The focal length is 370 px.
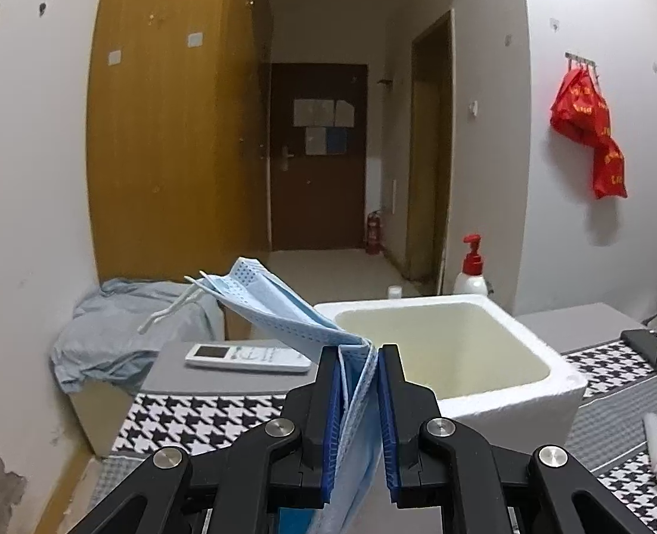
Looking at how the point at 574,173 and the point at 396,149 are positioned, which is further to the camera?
the point at 396,149

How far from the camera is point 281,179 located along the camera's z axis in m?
3.846

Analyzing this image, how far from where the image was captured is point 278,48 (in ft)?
11.216

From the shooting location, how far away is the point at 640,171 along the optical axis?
1.366 meters

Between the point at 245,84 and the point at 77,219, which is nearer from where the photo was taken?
the point at 77,219

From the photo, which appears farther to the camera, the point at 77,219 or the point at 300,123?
the point at 300,123

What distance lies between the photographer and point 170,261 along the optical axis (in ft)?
4.674

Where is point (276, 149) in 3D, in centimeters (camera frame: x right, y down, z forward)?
(-56.1, -124.3, 374.8)

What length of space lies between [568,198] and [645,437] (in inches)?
54.61

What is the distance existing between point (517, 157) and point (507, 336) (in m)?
1.428

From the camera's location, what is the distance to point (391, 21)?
3.101 m

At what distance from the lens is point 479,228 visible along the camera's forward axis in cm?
182.4

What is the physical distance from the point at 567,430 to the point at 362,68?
404.2 cm

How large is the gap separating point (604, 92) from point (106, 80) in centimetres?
223.5

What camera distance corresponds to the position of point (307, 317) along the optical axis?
134 millimetres

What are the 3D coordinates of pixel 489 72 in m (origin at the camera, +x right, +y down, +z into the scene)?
(0.796, -0.988, 1.540)

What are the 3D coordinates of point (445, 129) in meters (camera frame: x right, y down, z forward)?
(0.772, -0.924, 2.257)

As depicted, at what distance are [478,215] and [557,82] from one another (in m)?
0.826

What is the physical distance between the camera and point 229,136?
1.620 m

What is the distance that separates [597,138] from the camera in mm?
1201

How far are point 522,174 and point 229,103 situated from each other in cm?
135.6

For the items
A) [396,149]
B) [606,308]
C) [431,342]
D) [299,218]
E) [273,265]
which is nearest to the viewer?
[431,342]

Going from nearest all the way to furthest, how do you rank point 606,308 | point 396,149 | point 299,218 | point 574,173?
point 606,308 < point 574,173 < point 396,149 < point 299,218
